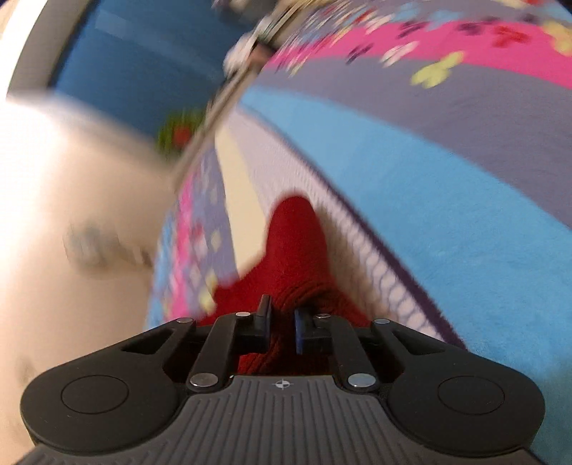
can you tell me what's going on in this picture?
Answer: a black gripper is at a bunched-up piece of dark red cloth lying on a colorful patterned fabric, with blurry white material off to the left.
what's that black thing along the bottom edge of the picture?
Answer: a two-fingered gripper
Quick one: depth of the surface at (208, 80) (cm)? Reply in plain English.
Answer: The surface at (208, 80) sits about 196.0 centimetres away.
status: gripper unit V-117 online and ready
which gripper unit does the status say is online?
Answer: the status says gripper unit V-117 is online.
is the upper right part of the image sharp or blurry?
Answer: blurry, out of focus
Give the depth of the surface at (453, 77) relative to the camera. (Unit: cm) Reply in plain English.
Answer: Close to 20.9 centimetres.
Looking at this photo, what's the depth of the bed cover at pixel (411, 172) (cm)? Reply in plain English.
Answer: I'd estimate 21.8 centimetres.
